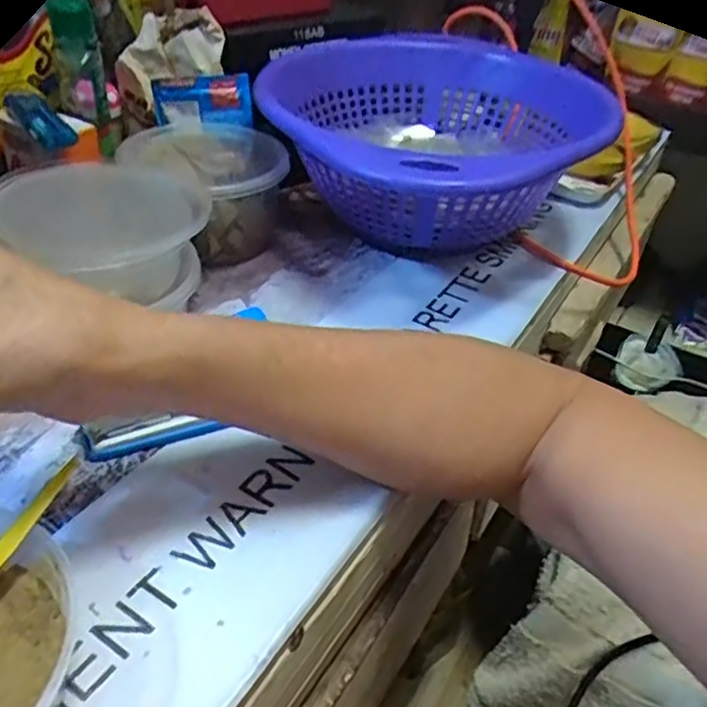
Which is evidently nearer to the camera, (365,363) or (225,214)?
(365,363)

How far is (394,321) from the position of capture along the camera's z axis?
44.2 centimetres

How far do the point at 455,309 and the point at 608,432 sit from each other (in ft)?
0.55

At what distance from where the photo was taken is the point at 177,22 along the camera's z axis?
1.665 ft

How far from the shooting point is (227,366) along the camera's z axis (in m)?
0.25

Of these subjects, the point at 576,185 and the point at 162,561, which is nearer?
the point at 162,561

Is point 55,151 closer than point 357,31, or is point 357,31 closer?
point 55,151

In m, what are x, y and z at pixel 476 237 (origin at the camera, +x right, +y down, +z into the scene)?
(0.089, -0.083, 0.472)

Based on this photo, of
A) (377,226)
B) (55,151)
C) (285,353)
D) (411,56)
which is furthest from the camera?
(411,56)

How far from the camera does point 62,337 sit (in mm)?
213

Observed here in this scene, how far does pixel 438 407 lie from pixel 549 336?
25.7cm

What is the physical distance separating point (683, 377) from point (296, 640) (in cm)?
74.3

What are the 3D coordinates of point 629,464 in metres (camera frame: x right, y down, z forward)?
(0.119, 0.048, 0.283)

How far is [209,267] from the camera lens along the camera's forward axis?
0.47 m

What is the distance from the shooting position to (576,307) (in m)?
0.53

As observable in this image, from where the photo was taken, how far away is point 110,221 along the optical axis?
1.204ft

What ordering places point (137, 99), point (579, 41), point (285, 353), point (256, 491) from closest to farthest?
point (285, 353) → point (256, 491) → point (137, 99) → point (579, 41)

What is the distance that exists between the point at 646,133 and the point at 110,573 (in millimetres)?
591

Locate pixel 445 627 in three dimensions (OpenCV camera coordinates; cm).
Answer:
(13.8, 41.2, 98.6)

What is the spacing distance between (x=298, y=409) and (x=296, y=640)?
9.8cm

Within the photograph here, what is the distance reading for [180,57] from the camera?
50.7 centimetres

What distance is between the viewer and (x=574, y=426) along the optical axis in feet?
1.01

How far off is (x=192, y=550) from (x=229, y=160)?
0.947 ft
